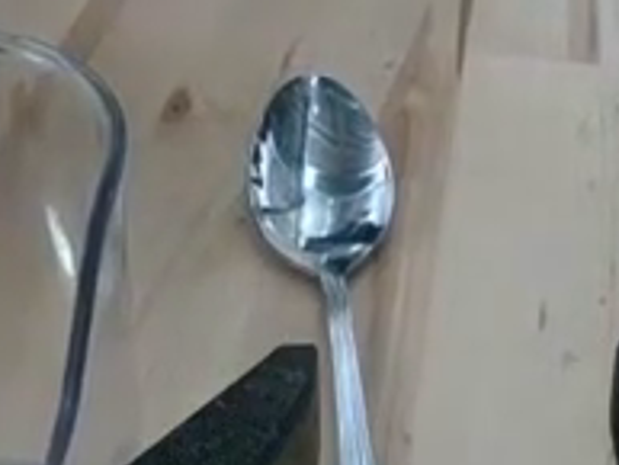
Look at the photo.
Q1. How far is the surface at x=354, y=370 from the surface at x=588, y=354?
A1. 5.6cm

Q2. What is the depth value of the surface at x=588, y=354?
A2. 24.6cm

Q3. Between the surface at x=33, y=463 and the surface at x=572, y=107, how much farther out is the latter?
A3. 8.0cm

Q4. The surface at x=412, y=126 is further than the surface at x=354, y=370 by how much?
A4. 6.4cm

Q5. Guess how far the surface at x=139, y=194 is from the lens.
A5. 29.2cm

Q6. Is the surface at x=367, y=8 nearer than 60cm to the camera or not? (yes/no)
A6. Yes

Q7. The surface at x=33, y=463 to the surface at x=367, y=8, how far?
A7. 19.3cm

